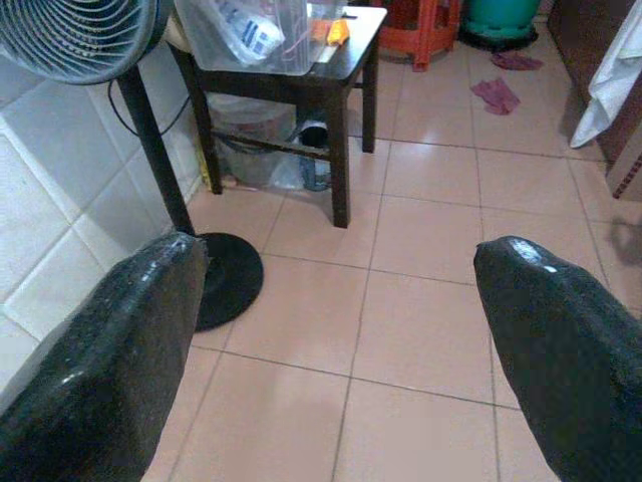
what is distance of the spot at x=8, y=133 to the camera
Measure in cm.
61.8
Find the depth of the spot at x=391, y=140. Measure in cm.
129.5
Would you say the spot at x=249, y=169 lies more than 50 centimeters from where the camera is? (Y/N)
Y.
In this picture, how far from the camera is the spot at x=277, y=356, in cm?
84.6
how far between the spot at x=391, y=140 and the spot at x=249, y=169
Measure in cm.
47.4
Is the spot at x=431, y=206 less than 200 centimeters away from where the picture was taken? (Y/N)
Y.
